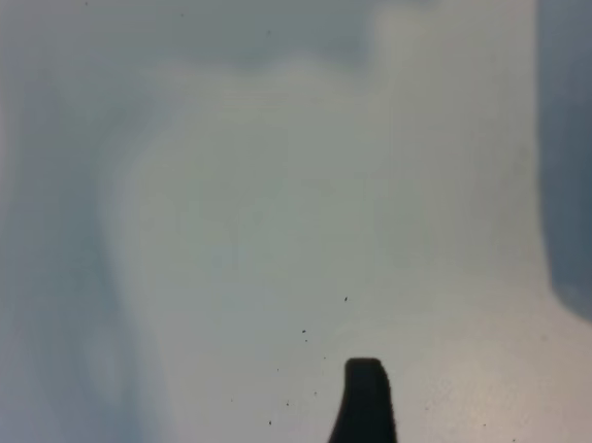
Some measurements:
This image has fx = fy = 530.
### Let me know the depth of the spot at pixel 235,25. Tell me briefly.
Approximately 0.209 m.

### Tell me the distance between the spot at pixel 71,78 and the spot at pixel 235,25. Answer in a sentence.
I get 0.082 m.

### The spot at pixel 169,71 is how far from the spot at pixel 50,369? Answer in a sentence.
My estimate is 0.158 m.

